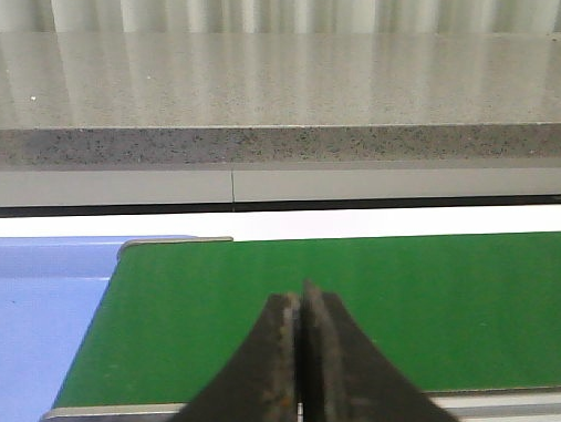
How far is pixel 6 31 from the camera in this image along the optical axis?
43.22 inches

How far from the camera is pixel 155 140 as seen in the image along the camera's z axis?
542mm

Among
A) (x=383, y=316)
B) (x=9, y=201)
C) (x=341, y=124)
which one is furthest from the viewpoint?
(x=9, y=201)

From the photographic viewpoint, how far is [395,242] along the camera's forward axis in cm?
38.2

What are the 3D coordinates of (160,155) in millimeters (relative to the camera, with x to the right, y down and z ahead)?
(-120, -56, 550)

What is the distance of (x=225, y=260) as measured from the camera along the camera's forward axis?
1.197 ft

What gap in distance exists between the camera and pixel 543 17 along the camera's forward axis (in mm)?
1016

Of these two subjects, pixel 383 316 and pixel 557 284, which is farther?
pixel 557 284

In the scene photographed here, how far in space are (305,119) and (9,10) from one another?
78.7cm

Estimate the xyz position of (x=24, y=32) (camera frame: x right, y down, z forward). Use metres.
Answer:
(-0.502, -0.350, 1.089)

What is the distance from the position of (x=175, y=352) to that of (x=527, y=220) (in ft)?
1.339

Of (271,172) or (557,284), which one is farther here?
(271,172)

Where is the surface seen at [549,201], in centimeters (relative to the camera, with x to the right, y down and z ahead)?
(30.0, -1.1, 60.0)

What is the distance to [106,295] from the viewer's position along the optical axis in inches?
13.20

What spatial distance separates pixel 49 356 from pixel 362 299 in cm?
22.0

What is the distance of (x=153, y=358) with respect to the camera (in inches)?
11.18

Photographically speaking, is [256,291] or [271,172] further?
[271,172]

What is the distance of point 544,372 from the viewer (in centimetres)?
26.6

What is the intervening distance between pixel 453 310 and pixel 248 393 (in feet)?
0.851

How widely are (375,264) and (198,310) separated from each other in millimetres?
119

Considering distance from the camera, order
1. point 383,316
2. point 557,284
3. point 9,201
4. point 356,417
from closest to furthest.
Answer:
1. point 356,417
2. point 383,316
3. point 557,284
4. point 9,201

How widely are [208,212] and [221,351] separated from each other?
0.319 metres

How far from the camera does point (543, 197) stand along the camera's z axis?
59.8 centimetres
